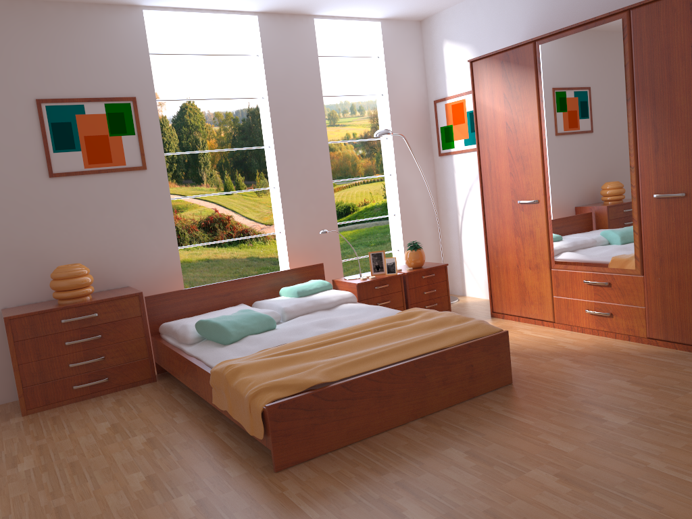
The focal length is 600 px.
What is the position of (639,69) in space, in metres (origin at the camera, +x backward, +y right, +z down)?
(-3.42, 1.68, -1.08)

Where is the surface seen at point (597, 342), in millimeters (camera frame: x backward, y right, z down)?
(-3812, 1601, 527)

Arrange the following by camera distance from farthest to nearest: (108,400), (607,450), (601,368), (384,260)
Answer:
1. (384,260)
2. (108,400)
3. (601,368)
4. (607,450)

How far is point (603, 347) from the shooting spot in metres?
3.71

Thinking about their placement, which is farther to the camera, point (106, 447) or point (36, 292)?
point (36, 292)

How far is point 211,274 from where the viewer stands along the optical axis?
6801 millimetres

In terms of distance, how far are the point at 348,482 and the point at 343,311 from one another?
1845mm

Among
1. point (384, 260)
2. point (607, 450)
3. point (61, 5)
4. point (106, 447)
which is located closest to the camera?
point (607, 450)

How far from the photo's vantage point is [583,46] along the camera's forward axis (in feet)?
12.1

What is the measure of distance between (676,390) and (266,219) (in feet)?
16.3

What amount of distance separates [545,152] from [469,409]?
1971 millimetres

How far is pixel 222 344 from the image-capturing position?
11.8 ft

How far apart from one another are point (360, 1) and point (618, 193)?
253 cm

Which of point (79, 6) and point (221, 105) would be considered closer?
point (79, 6)

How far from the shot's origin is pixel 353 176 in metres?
7.31

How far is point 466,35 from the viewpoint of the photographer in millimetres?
5127

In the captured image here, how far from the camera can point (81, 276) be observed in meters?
3.87

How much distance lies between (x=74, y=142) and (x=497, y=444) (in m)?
3.33

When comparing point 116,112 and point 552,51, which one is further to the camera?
point 116,112

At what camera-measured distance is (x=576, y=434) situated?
2572 mm

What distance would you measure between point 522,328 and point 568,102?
159cm

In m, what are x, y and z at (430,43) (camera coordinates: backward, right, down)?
(-5.53, 0.78, -1.99)

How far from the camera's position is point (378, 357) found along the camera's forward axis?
2932 millimetres
